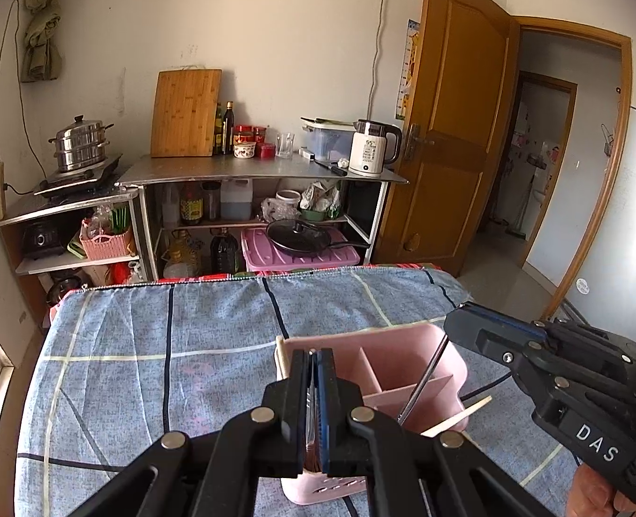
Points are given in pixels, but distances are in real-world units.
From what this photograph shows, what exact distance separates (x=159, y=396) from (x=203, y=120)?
1254mm

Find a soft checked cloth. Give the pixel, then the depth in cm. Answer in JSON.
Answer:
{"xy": [149, 335], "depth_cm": 34.5}

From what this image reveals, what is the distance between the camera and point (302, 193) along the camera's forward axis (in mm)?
1523

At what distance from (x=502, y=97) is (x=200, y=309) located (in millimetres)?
1868

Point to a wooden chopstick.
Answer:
(457, 417)

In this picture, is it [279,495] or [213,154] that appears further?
[213,154]

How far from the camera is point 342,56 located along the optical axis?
1257 millimetres

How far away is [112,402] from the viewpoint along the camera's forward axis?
0.794 feet

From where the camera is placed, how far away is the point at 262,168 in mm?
1128

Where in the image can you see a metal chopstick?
(425,379)

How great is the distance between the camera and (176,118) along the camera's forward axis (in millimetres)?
1122

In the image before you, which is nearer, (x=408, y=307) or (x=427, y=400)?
(x=427, y=400)

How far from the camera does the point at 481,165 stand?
58.60 inches

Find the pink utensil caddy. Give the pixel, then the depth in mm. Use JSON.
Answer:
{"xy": [385, 335], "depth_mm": 231}

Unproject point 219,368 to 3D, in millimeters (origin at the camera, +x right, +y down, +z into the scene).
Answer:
(-121, 133, 321)

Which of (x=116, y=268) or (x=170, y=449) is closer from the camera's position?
(x=170, y=449)

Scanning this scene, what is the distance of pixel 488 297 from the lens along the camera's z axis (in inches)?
73.42

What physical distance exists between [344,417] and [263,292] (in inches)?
15.56

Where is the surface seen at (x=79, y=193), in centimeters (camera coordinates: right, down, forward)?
(-89.3, -27.1, 79.4)

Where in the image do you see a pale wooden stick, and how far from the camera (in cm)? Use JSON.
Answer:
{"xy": [281, 359], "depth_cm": 19.9}

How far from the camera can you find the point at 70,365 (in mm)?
261

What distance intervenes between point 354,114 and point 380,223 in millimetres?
630
